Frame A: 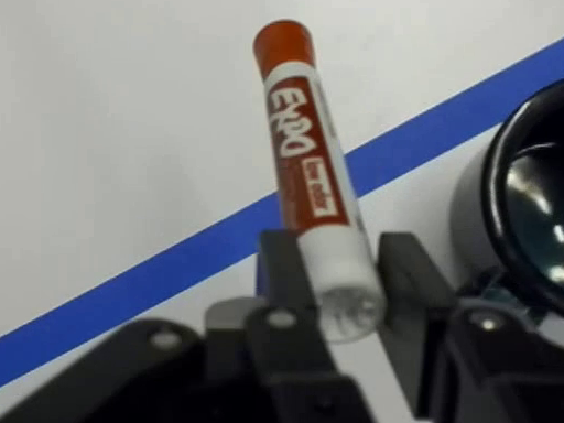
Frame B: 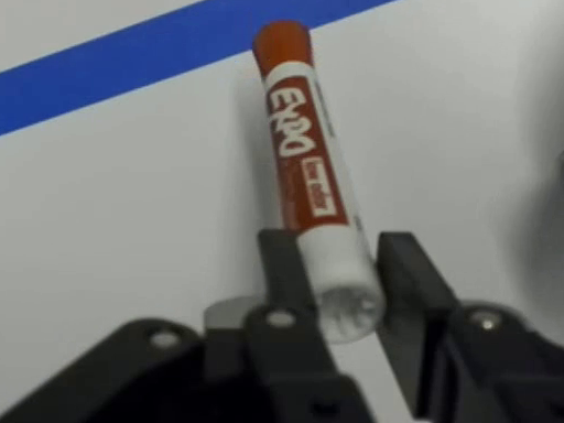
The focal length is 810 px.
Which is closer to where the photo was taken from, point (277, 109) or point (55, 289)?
Point (277, 109)
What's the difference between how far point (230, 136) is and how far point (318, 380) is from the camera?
188 mm
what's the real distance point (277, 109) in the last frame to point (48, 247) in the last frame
124 mm
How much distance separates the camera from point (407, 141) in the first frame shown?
433 mm
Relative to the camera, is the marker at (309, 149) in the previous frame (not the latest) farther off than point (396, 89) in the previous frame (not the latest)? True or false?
False
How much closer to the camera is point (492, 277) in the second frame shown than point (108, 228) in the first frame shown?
151 mm
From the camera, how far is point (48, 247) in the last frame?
297 mm
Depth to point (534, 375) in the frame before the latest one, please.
113 mm
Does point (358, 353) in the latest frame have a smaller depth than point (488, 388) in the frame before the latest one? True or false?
False
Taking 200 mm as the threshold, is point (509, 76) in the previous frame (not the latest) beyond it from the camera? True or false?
True
